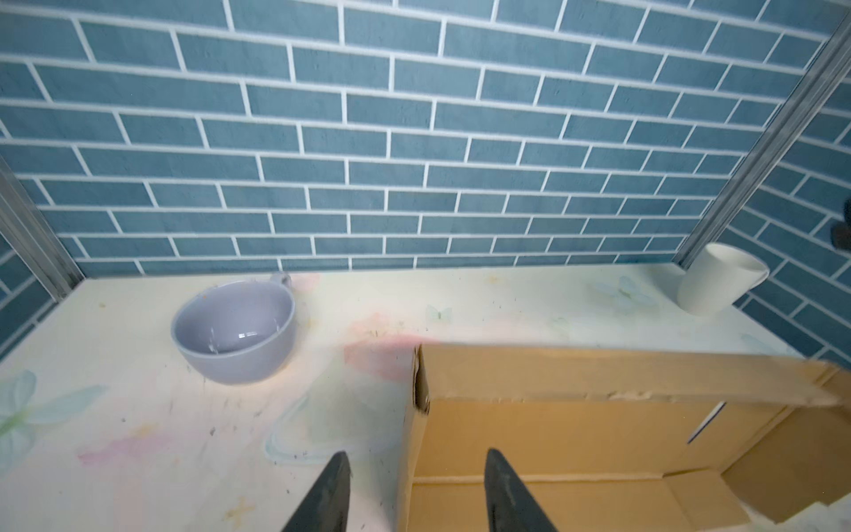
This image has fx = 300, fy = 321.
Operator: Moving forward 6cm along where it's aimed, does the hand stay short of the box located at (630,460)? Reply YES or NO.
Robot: YES
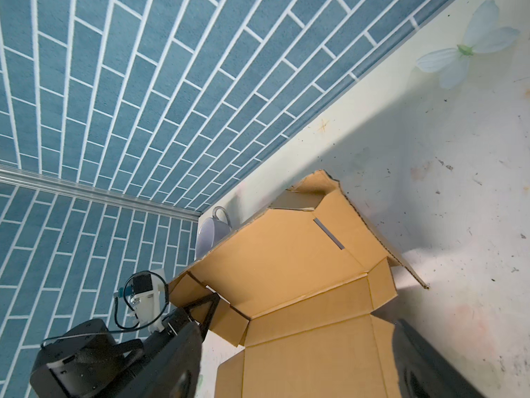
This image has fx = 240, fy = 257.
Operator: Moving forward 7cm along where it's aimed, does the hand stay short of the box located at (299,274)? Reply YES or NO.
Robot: YES
